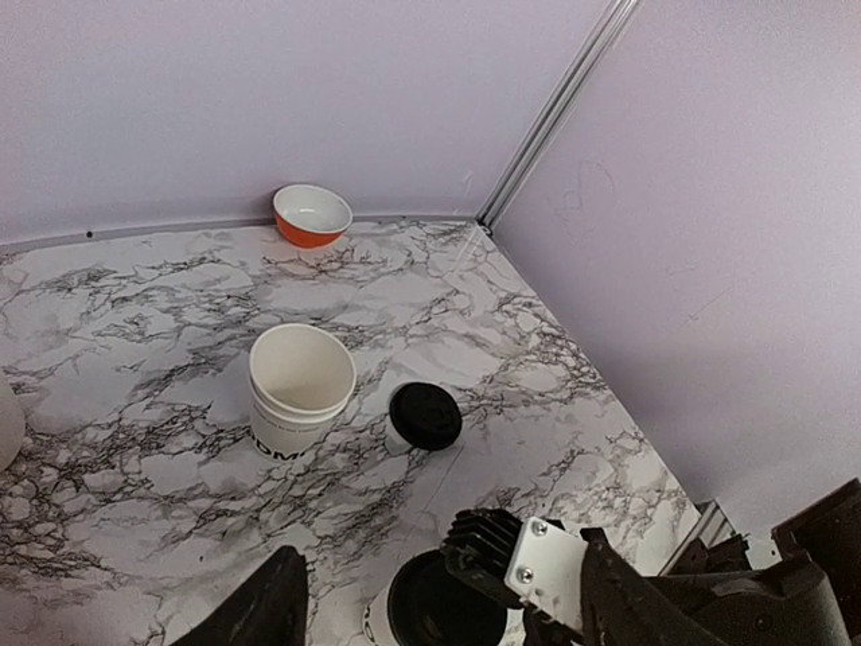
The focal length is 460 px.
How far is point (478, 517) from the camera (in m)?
0.192
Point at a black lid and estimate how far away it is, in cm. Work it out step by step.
Pixel: (423, 411)
Edge pixels: (399, 388), (452, 442)
Apparent size = sqrt((452 - 399)^2 + (442 - 388)^2) = 76 px
Physical size ≈ 8.8 cm
Distance from the camera = focal length * physical size / apparent size = 460 * 8.8 / 76 = 53.3 cm
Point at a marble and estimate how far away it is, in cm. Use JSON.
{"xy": [141, 504], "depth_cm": 32.5}
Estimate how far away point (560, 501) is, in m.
0.530
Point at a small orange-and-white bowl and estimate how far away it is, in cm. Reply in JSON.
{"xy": [320, 207], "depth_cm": 66.0}
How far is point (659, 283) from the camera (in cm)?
70.9
